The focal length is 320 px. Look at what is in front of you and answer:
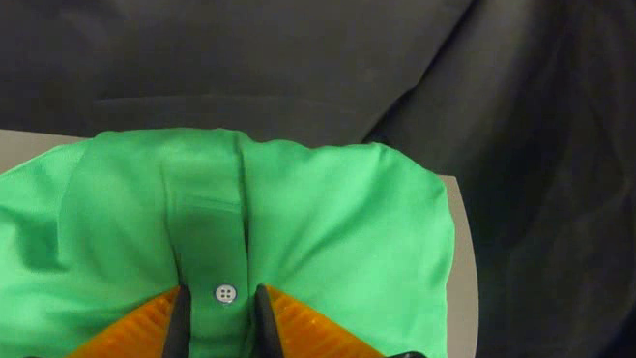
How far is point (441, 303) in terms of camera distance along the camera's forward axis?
0.15 m

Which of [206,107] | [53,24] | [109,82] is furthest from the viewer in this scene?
[206,107]

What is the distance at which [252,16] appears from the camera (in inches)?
19.32

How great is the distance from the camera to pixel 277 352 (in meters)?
0.09

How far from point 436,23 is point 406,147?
14.59 inches

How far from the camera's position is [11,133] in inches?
5.72

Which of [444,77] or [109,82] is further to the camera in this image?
[444,77]

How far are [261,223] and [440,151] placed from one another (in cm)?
68.5

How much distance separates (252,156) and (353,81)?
58.1 cm

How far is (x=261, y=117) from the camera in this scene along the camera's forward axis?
0.73 m

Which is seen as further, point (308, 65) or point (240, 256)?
point (308, 65)

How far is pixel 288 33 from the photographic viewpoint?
21.31 inches

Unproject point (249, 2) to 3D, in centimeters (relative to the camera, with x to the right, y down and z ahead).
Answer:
(-9.6, -35.2, 46.3)

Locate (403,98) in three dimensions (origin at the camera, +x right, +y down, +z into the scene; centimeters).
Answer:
(23.0, -22.8, 77.4)

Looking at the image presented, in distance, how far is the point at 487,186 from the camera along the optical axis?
2.202ft

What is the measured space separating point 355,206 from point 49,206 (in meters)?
0.16

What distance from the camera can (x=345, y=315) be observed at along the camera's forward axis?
0.446ft

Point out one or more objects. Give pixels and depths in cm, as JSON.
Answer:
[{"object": "button placket", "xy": [224, 293], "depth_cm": 12.9}, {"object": "bright green button-up shirt", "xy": [62, 239], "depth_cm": 10.8}]
